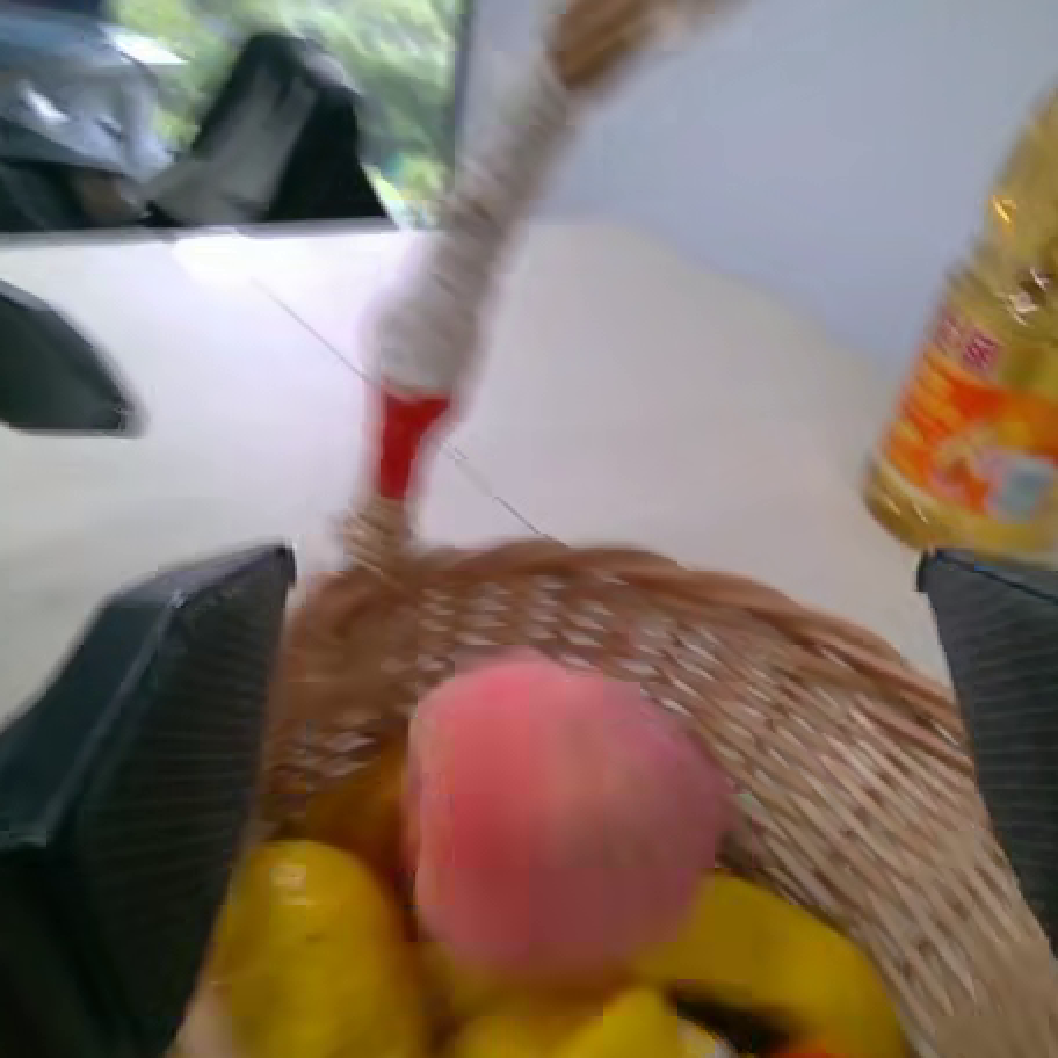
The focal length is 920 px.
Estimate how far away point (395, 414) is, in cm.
18.1
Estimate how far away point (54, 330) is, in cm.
19.2
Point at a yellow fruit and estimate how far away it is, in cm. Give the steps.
Pixel: (748, 952)
Opposite edges: (771, 1019), (808, 914)
Span in the image = √((808 - 771)² + (1019 - 914)²) = 111 px
Physical span ≈ 2.8 cm
Depth = focal length · physical span / span in the image = 920 · 2.8 / 111 = 23.2 cm
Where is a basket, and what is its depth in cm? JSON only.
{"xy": [841, 748], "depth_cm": 23.3}
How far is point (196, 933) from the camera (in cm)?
7.2
